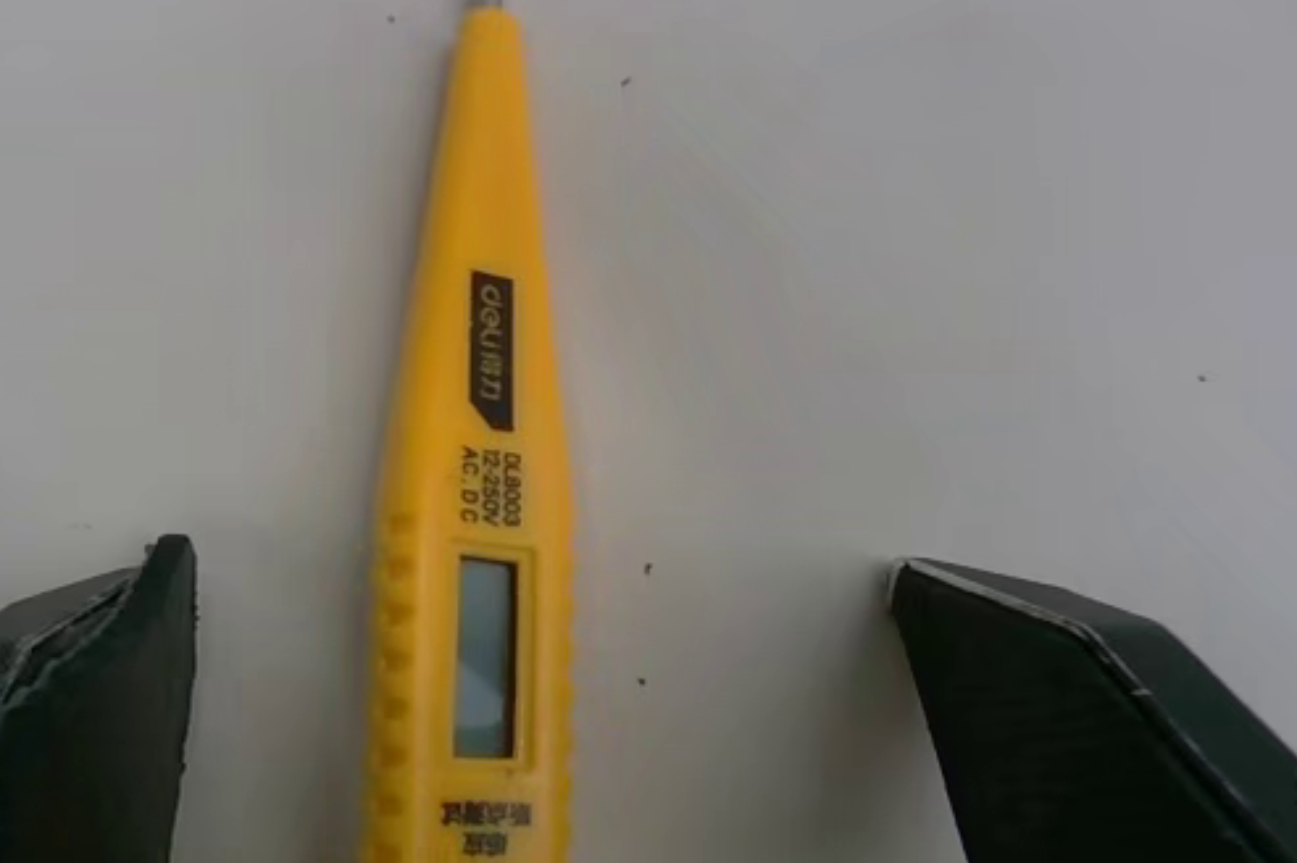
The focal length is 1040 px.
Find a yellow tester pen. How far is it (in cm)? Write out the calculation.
Position in the image: (472, 709)
Edge pixels: (378, 552), (570, 553)
Size in the image = √((570 - 378)² + (553 - 552)²) = 192 px
Real size ≈ 1.7 cm
Distance = focal length × real size / size in the image = 1040 × 1.7 / 192 = 9.2 cm
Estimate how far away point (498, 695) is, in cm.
8.8
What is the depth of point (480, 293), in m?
0.096
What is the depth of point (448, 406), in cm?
9.2
